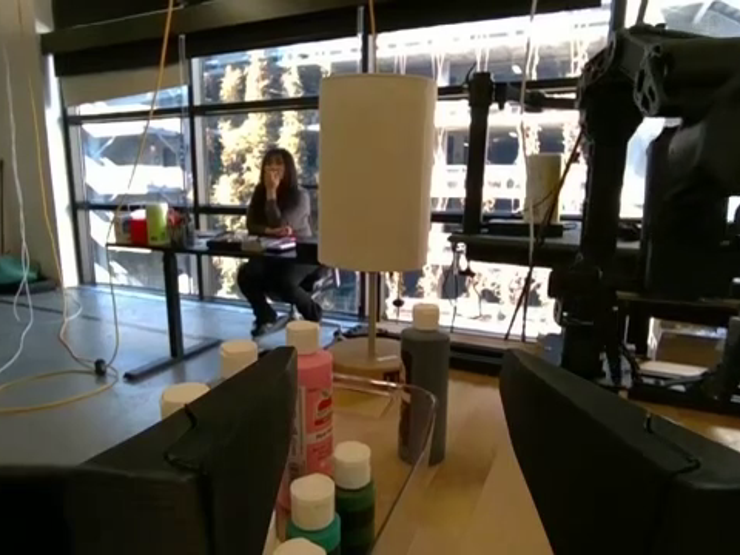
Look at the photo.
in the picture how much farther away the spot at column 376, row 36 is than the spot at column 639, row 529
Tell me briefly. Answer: Estimated 331.8 centimeters.
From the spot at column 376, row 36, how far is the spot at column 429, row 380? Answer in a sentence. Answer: I'd say 337.1 centimeters.
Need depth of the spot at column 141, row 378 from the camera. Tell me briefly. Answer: 273.0 centimeters or so.
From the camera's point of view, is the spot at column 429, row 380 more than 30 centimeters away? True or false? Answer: True
